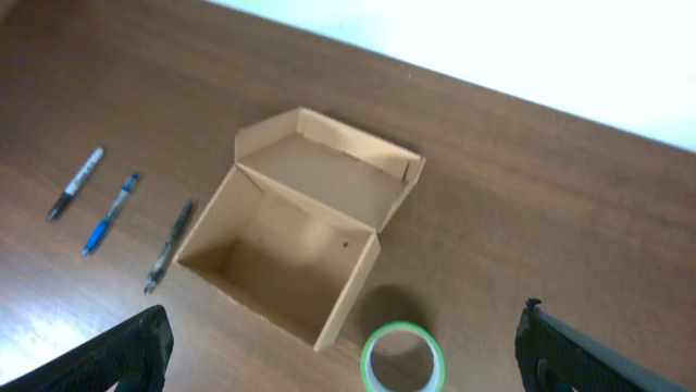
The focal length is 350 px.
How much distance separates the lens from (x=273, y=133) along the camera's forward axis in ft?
1.556

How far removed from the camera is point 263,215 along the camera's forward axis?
1.658 ft

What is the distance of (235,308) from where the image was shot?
47.1 cm

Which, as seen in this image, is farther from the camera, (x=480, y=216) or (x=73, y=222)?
(x=73, y=222)

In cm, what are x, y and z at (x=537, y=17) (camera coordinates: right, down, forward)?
(21.3, -19.5, 38.6)

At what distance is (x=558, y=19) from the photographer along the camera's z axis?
0.376 metres

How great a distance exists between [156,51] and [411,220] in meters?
0.551

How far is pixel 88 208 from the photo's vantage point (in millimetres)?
553

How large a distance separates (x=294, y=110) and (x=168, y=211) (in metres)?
0.245

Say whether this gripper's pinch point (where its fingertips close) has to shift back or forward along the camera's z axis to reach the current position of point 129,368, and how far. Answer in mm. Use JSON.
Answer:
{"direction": "back", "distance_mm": 17}

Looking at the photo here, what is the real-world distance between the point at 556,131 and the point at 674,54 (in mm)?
147

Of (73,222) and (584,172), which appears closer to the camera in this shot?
(584,172)

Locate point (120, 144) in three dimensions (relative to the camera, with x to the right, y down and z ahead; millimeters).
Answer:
(-375, -84, 585)

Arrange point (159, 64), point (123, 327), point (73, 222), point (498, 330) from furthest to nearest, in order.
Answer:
1. point (159, 64)
2. point (73, 222)
3. point (498, 330)
4. point (123, 327)

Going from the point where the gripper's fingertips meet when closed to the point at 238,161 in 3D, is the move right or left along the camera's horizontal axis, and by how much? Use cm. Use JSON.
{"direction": "left", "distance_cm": 12.7}

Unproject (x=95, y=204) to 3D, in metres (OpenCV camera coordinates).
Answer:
(-0.395, 0.015, 0.554)

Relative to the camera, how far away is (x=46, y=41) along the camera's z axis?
27.20 inches

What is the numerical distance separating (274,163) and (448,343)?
0.303 metres

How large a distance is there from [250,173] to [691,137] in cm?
54.5

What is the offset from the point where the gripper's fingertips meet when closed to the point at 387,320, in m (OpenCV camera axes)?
(0.054, 0.122, 0.344)

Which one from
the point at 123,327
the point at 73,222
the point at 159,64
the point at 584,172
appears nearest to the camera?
the point at 123,327

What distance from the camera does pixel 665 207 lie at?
434mm

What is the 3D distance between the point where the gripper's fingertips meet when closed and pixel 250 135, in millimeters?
374

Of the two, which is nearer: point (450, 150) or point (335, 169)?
point (335, 169)

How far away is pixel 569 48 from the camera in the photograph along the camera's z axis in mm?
402

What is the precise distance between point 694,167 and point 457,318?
14.13 inches

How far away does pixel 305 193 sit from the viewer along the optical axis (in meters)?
0.403
